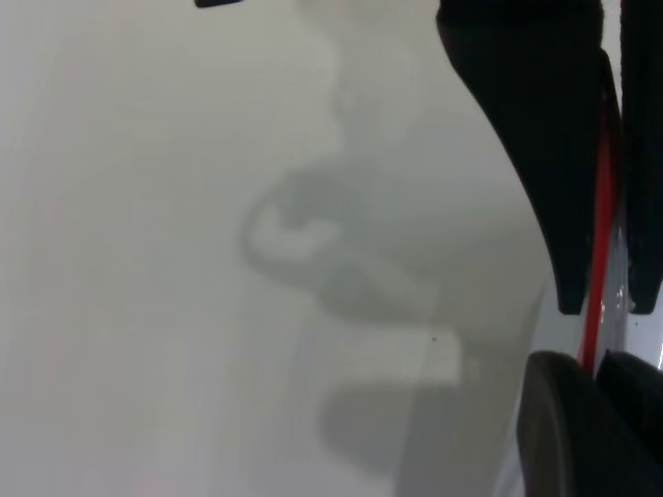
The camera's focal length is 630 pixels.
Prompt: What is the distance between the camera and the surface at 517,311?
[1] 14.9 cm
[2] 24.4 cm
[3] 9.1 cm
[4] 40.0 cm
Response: 2

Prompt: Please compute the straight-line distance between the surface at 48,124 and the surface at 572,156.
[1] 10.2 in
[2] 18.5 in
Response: 1

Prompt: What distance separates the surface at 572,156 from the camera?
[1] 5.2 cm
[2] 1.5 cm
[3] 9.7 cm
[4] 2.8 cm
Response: 3

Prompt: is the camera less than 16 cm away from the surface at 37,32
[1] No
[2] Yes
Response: 1

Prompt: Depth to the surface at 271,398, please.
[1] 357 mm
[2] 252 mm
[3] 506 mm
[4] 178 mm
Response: 2

